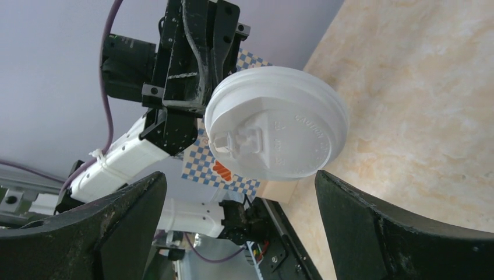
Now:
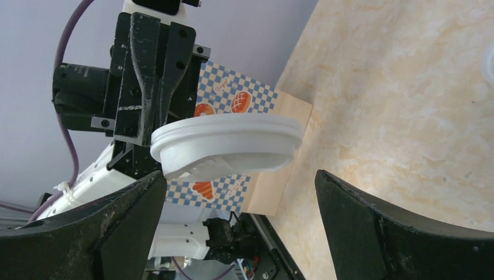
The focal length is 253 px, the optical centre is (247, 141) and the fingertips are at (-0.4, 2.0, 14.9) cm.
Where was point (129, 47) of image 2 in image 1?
[181, 20]
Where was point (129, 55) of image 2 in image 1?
[180, 27]
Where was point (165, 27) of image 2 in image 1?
[212, 4]
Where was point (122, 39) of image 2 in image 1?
[172, 13]
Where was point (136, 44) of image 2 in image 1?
[188, 17]
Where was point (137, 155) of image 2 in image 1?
[168, 126]
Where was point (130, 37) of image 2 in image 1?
[183, 11]
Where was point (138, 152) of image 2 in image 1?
[170, 124]
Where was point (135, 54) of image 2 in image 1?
[188, 26]
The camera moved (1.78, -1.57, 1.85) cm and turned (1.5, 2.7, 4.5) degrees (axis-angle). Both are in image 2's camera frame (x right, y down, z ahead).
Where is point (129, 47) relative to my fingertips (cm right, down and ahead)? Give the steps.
Match in image 1: (181, 20)
Lens distortion: small
With the camera's turn undone = (181, 20) rotated by (-1.5, -2.7, -4.5) degrees = (160, 32)
Shift in x = 160 − 129 = 31 px
Pixels from centre = 160 − 247 = -87 px
Depth = (focal length × move right − pixels from centre × move ahead) ÷ shift = (253 × 1.78 − (-87) × 1.85) ÷ 31 = (450.34 − (-160.95)) ÷ 31 = 611.29 ÷ 31 = 19.7 cm
Right of the camera = (x − centre x) × depth ÷ focal length = (129 − 247) × 19.7 ÷ 253 = -9.2 cm
Down from the camera = (y − centre y) × depth ÷ focal length = (47 − 141) × 19.7 ÷ 253 = -7.3 cm
Offset = (right, down, depth) − fingertips = (-9.2, -7.3, 19.7) − (-0.4, 2.0, 14.9) = (-8.8, -9.3, 4.8) cm
Would the fingertips close on that exact spot? no
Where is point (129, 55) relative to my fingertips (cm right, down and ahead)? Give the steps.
Match in image 1: (180, 27)
Lens distortion: small
With the camera's turn undone = (180, 27) rotated by (-1.5, -2.7, -4.5) degrees = (159, 39)
Shift in x = 159 − 129 = 30 px
Pixels from centre = 159 − 247 = -88 px
Depth = (focal length × move right − pixels from centre × move ahead) ÷ shift = (253 × 1.78 − (-88) × 1.85) ÷ 30 = (450.34 − (-162.8)) ÷ 30 = 613.14 ÷ 30 = 20.4 cm
Right of the camera ≈ -9.6 cm
Down from the camera ≈ -7.1 cm
Offset = (right, down, depth) − fingertips = (-9.6, -7.1, 20.4) − (-0.4, 2.0, 14.9) = (-9.2, -9.1, 5.5) cm
Would the fingertips close on that exact spot? no
